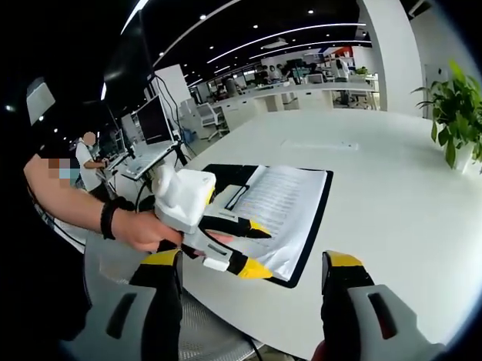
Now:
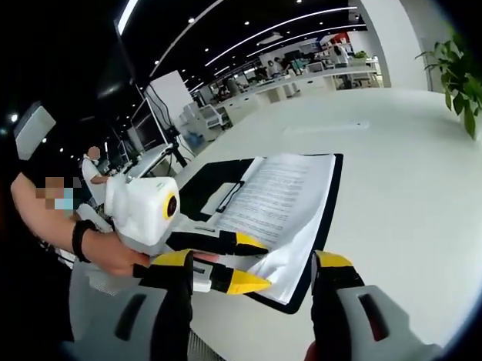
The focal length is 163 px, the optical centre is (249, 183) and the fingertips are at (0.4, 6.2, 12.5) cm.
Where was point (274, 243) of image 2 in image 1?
[276, 234]
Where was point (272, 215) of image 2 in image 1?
[275, 214]
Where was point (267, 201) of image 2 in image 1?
[270, 203]
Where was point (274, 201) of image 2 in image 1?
[276, 203]
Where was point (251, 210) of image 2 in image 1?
[257, 209]
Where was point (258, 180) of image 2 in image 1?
[262, 186]
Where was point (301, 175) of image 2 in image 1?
[298, 185]
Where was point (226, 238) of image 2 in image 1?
[243, 224]
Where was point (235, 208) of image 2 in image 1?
[243, 207]
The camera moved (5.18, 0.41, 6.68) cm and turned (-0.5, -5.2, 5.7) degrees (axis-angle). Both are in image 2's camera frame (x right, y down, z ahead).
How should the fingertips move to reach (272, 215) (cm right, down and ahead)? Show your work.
In image 1: (275, 214)
Lens distortion: small
Without the rotation = (275, 214) rotated by (0.5, 5.2, -5.7) degrees = (293, 210)
Shift in x = 293 - 272 = 21 px
Pixels from centre = 293 - 249 = 44 px
Depth = (focal length * move right - pixels from centre * move ahead) / shift = (163 * 5.18 - 44 * 6.68) / 21 = (844.34 - 293.92) / 21 = 550.42 / 21 = 26.2 cm
Right of the camera: about 3.9 cm
Down from the camera: about 5.3 cm
Offset = (right, down, depth) - fingertips = (3.9, 5.3, 26.2) - (0.4, 6.2, 12.5) = (3.5, -0.9, 13.7) cm
Between the fingers? no
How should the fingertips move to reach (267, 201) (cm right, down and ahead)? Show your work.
In image 1: (270, 203)
Lens distortion: small
Without the rotation = (270, 203) rotated by (0.5, 5.2, -5.7) degrees = (287, 199)
Shift in x = 287 - 267 = 20 px
Pixels from centre = 287 - 249 = 38 px
Depth = (focal length * move right - pixels from centre * move ahead) / shift = (163 * 5.18 - 38 * 6.68) / 20 = (844.34 - 253.84) / 20 = 590.5 / 20 = 29.5 cm
Right of the camera: about 3.4 cm
Down from the camera: about 3.2 cm
Offset = (right, down, depth) - fingertips = (3.4, 3.2, 29.5) - (0.4, 6.2, 12.5) = (3.0, -3.0, 17.0) cm
Between the fingers? no
